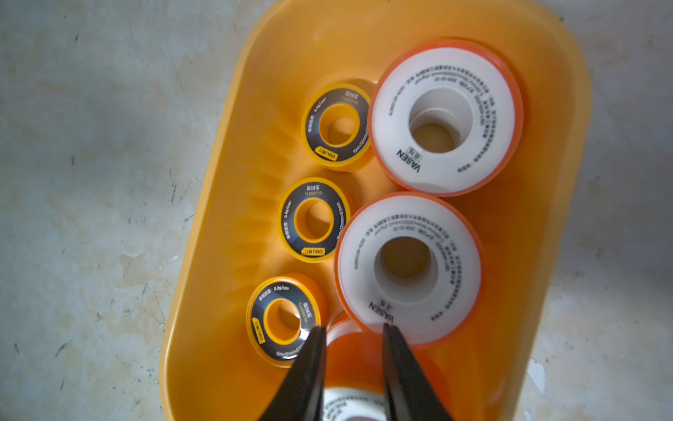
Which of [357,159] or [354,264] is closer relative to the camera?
[354,264]

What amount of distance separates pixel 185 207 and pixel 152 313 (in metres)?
0.094

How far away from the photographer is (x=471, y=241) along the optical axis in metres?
0.108

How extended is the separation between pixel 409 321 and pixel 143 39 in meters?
0.331

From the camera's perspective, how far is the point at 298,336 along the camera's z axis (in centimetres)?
15.8

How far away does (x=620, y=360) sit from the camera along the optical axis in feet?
0.445

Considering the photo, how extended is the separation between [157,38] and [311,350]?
0.989 feet

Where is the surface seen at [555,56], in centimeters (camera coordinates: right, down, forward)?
(8.8, -5.8, 9.8)

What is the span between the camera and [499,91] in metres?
0.111

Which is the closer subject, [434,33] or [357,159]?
[434,33]

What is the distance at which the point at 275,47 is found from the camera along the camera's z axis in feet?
0.435

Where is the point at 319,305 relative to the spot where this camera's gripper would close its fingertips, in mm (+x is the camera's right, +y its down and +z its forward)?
(-17, 12, 63)

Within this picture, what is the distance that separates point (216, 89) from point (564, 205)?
252 millimetres

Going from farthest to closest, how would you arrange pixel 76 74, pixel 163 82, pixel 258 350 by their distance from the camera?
pixel 76 74, pixel 163 82, pixel 258 350

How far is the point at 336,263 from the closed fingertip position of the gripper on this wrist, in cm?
3.5

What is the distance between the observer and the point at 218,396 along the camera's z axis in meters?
0.139

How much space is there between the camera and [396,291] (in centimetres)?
12.6

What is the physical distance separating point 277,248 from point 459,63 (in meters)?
0.158

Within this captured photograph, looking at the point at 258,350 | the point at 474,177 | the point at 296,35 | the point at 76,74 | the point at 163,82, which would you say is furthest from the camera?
the point at 76,74

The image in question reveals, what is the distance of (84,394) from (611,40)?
0.493 meters

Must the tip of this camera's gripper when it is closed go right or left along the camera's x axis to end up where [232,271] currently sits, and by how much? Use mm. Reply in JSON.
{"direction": "left", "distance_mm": 73}

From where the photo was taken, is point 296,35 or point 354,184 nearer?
point 296,35

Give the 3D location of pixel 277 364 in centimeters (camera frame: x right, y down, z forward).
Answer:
(-4.6, 10.0, 16.0)

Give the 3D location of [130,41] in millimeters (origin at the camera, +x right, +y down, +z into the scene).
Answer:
(-216, -153, 237)

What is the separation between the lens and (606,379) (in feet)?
0.448

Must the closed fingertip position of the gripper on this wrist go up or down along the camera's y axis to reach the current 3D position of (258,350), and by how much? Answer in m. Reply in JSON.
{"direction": "down", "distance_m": 0.043}

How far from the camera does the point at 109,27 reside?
9.66 inches
